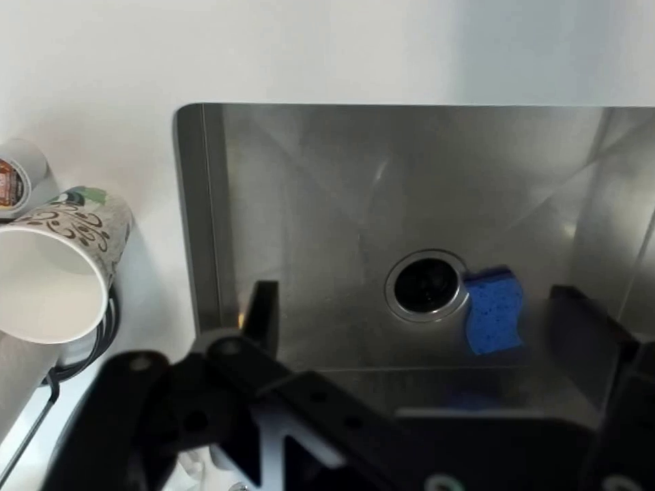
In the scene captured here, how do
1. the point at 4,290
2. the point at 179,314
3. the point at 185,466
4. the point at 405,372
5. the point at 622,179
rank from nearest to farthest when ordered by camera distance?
1. the point at 4,290
2. the point at 179,314
3. the point at 185,466
4. the point at 622,179
5. the point at 405,372

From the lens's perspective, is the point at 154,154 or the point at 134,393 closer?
the point at 134,393

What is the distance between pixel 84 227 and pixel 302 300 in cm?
40.6

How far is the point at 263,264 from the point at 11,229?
0.392 meters

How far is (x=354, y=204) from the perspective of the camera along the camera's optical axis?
2.120ft

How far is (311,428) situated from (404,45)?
36.9 cm

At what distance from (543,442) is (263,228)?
0.580 metres

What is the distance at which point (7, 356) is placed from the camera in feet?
1.185

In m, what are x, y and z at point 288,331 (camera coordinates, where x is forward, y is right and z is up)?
(0.736, -0.058, -0.126)

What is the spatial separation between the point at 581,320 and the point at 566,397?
0.746 meters

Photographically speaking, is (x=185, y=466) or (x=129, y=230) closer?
(x=129, y=230)

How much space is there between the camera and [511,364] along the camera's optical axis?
78.8 centimetres

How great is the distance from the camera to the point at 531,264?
710mm

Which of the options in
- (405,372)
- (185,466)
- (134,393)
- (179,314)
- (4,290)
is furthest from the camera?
(405,372)

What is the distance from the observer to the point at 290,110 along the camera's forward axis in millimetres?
579

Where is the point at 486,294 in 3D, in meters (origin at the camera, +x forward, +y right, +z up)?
(0.712, 0.224, -0.069)

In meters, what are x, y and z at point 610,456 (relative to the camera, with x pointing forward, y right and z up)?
(0.075, 0.042, -0.031)

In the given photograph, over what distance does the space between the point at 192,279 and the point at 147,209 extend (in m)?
0.081

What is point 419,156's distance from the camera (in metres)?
0.623

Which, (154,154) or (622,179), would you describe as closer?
(154,154)

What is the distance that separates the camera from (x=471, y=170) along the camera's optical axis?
63.7 cm

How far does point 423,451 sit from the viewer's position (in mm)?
75

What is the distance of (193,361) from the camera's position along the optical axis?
4.60 inches
